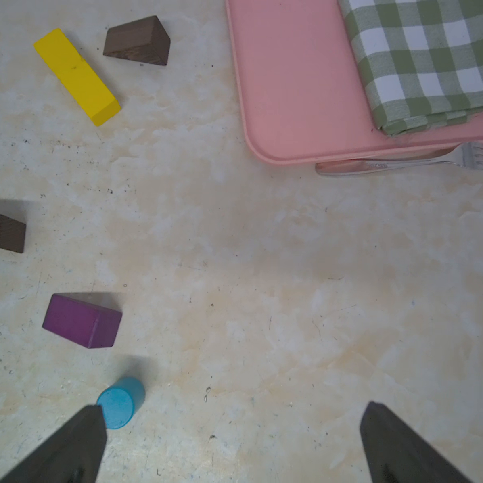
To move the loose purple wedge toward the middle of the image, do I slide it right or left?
right
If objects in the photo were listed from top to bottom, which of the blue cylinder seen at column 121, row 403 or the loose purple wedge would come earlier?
the loose purple wedge
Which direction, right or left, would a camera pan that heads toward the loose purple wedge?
left
